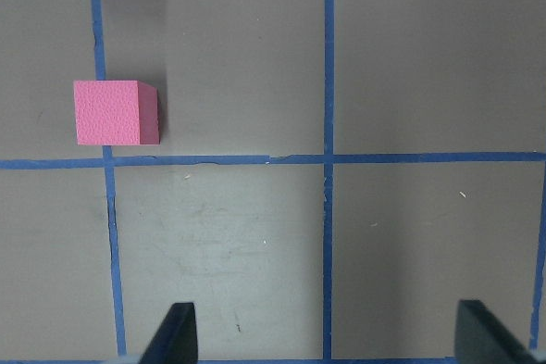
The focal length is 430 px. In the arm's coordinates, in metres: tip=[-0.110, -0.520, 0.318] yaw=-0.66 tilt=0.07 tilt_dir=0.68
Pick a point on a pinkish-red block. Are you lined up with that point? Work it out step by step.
Pinkish-red block: at (115, 110)
Going straight down, the gripper lands at: (307, 198)
Error right in the image ≈ -0.181 m
Error up in the image ≈ 0.094 m
Image right, in the arm's axes = (cos(yaw), sin(yaw)) = (cos(-0.66), sin(-0.66)) = (0.790, -0.613)
Image up, in the arm's axes = (-sin(yaw), cos(yaw)) = (0.613, 0.790)
Move = error right × image right + error up × image up = -0.181 × (0.790, -0.613) + 0.094 × (0.613, 0.790) = (-0.085, 0.185) m
Target = tip + move = (-0.110, -0.520) + (-0.085, 0.185) = (-0.195, -0.335) m
Length of the move = √((-0.085)² + 0.185²) = 0.204 m
Lined up (within 0.02 m)? 0.204 ≥ 0.02, so no
